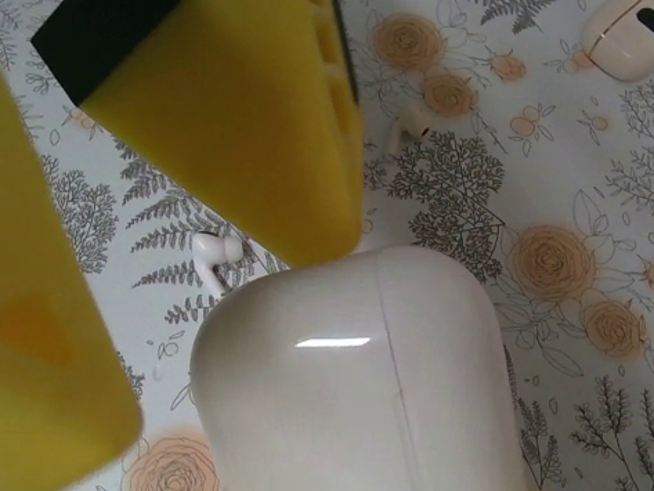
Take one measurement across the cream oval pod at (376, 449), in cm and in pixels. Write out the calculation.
Physical size ≈ 4.2 cm
Edge pixels: (221, 478), (515, 425)
Size in pixels = √((515 - 221)² + (478 - 425)²) = 299 px
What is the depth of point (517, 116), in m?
0.28
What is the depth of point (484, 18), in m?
0.30
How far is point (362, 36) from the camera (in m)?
0.30
